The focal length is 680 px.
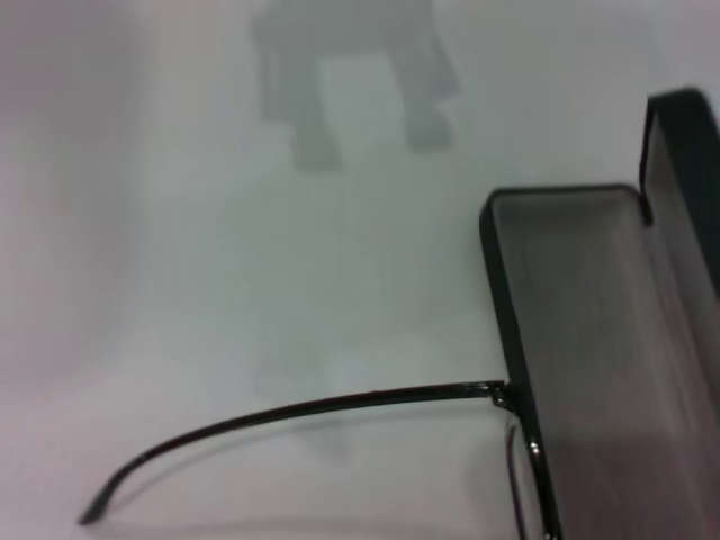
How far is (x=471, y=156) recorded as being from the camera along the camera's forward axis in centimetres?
30.0

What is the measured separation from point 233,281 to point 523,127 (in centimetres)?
14.7

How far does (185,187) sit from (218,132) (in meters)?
0.029

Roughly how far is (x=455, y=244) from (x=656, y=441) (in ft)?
0.351

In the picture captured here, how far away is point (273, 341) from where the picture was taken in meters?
0.262

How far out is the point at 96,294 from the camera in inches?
10.16

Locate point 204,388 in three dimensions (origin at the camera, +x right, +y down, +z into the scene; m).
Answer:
(-0.060, 0.043, 0.252)

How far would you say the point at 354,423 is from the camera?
0.256 m

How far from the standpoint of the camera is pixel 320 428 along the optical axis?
253 mm

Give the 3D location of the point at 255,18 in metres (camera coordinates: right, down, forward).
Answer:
(-0.051, -0.115, 0.310)

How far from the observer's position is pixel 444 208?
0.952ft

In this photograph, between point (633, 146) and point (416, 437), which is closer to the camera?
point (416, 437)

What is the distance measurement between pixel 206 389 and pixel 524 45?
21.4 centimetres

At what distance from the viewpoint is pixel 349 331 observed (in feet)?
0.879

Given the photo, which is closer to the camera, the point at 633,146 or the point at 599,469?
the point at 599,469

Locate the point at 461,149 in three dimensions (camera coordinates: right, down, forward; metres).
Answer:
(0.041, -0.054, 0.301)

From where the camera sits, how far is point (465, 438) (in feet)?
0.849

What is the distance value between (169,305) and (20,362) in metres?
0.054

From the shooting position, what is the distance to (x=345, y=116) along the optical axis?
299mm

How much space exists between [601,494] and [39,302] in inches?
8.47
